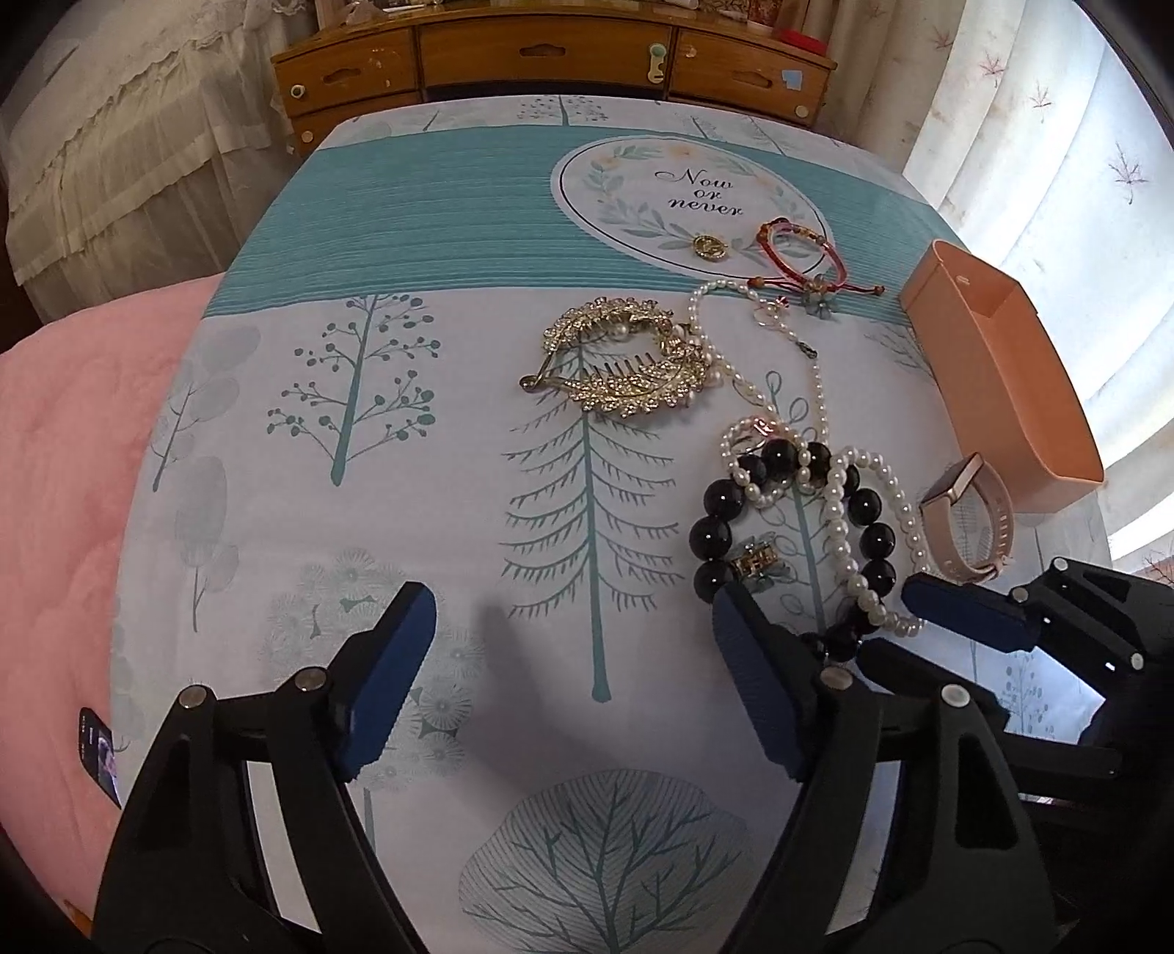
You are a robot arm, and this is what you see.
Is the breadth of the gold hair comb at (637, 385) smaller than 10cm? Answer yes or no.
Yes
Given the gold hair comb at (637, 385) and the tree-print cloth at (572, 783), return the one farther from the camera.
The gold hair comb
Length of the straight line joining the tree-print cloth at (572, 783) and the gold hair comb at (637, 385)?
Around 140mm
